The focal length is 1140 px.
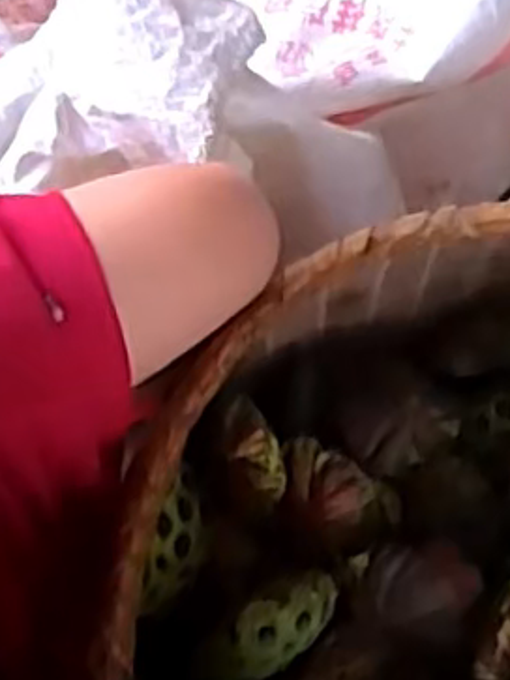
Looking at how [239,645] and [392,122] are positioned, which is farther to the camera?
[392,122]

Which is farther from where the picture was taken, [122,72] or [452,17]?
[452,17]

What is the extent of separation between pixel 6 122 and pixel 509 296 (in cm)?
38.9

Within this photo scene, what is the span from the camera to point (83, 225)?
0.60m

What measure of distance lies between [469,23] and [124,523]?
54.1cm

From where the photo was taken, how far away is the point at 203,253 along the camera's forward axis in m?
0.61

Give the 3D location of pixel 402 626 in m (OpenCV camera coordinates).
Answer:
(0.099, 0.193, 0.757)

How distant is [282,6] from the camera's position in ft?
3.40

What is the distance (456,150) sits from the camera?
1117mm

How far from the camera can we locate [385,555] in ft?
2.52

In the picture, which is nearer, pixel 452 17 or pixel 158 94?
pixel 158 94

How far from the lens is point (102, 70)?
0.74 meters

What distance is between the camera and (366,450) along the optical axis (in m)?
0.80

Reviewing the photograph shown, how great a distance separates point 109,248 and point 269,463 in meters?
0.21

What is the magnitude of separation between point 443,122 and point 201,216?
21.88 inches

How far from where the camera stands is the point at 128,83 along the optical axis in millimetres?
722

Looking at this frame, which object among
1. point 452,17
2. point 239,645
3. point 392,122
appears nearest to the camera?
point 239,645

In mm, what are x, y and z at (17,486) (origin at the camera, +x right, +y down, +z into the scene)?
(-133, 82, 639)

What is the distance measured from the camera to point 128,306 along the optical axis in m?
0.60

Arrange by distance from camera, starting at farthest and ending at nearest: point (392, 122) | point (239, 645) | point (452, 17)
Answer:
point (392, 122) > point (452, 17) > point (239, 645)

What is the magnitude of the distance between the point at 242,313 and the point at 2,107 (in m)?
0.26

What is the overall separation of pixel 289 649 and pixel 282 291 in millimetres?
224

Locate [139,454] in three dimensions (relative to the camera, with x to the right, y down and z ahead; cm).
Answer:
(-6.7, 6.7, 66.1)
